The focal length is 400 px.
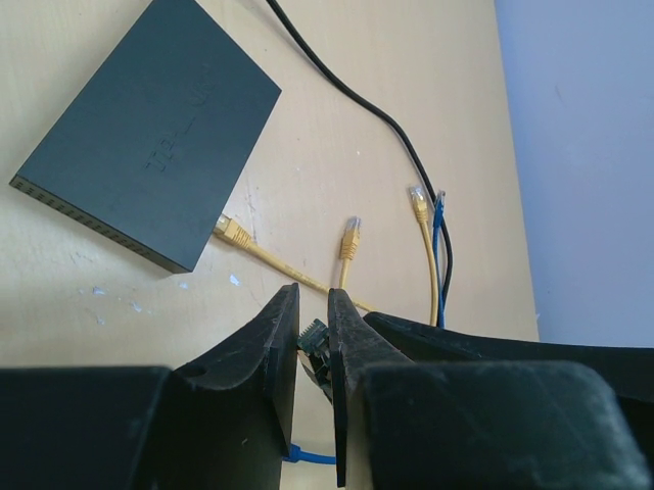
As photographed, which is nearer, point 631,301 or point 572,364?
point 572,364

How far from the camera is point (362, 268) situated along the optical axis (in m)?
0.394

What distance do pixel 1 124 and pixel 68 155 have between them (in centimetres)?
3.8

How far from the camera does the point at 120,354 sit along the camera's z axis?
0.231 metres

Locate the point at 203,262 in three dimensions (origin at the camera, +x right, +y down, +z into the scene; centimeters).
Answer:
(-8.6, 0.8, 27.4)

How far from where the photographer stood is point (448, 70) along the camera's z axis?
56.1 cm

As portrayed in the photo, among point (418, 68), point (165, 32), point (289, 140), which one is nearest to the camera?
point (165, 32)

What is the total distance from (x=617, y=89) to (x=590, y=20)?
4.85 inches

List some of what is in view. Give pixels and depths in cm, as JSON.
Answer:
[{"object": "blue plug", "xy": [439, 204], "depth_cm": 48.8}]

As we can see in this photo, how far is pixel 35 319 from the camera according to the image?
0.667 ft

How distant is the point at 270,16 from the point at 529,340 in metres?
0.662

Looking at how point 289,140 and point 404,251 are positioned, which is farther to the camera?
point 404,251

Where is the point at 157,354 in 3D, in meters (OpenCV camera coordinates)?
(-0.107, 0.064, 0.246)

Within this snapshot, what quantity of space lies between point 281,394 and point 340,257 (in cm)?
27.8

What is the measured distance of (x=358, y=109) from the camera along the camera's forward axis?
408 millimetres

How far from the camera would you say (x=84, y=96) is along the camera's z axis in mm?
206

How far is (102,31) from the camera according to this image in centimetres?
23.7

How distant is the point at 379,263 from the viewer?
1.357ft
